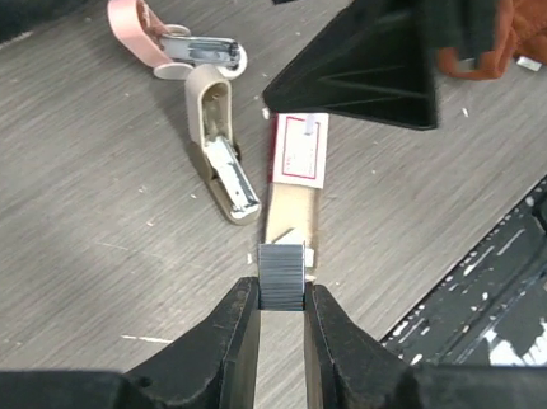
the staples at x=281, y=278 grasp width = 1.3cm
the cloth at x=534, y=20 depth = 41.4cm
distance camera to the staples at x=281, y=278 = 13.8cm
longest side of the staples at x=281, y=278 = 1.9cm
